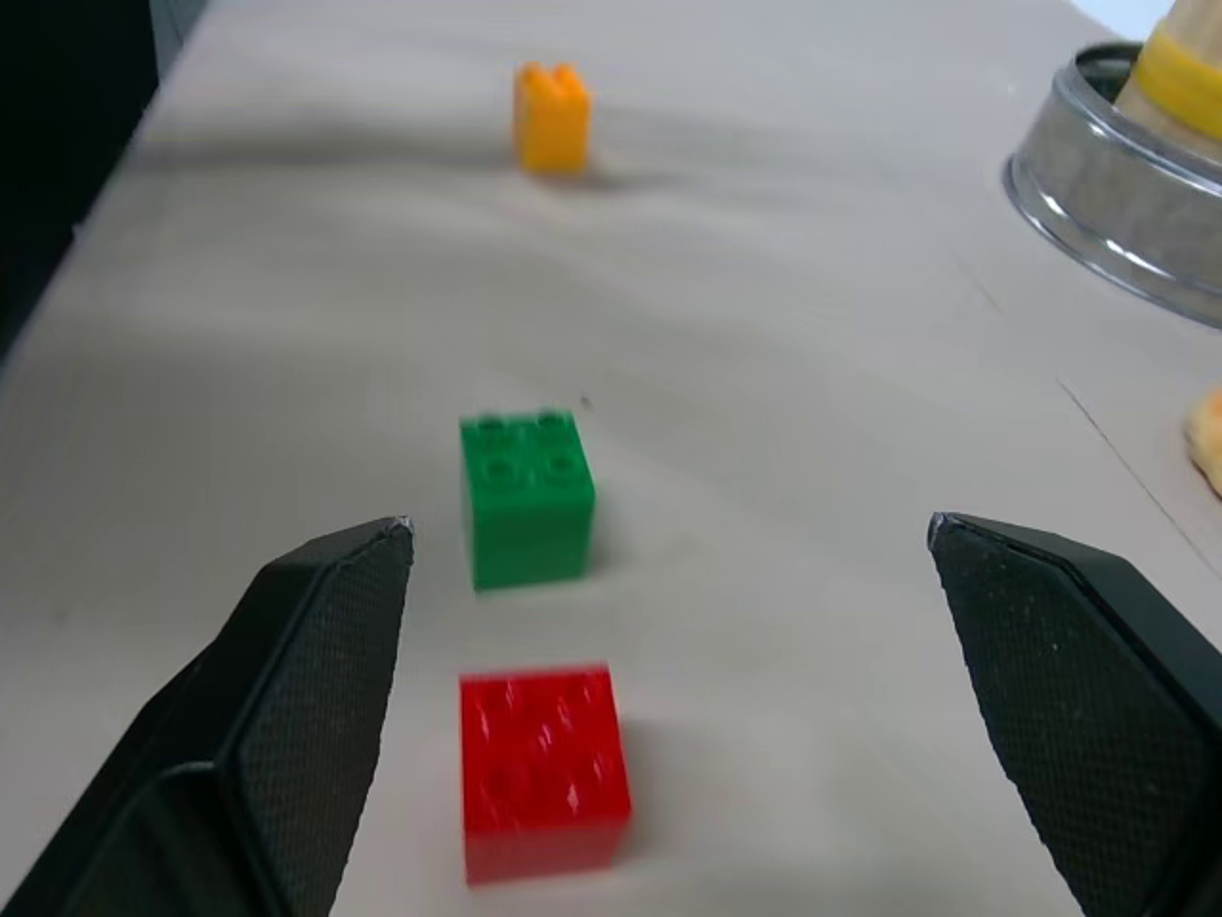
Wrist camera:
I need the width of the green cube at (527, 495). Roughly is fine. Tell me briefly.
Answer: 3 centimetres, roughly.
Please work out how wide the red cube at (543, 770) is. Roughly is fine. Tell me briefly.
Answer: 3 centimetres wide.
Which one is less deep in the scene, the red cube at (543, 770) or the green cube at (527, 495)? Tell me briefly.
Answer: Closer: the red cube
Estimate the distance that separates the green cube at (527, 495) and the red cube at (543, 770). Roughly is fine. Tell me briefly.
Answer: Roughly 7 centimetres in a straight line.
How much does the green cube at (527, 495) measure along its longest side? Roughly is fine. Tell me briefly.
Answer: My estimate is 5 centimetres.
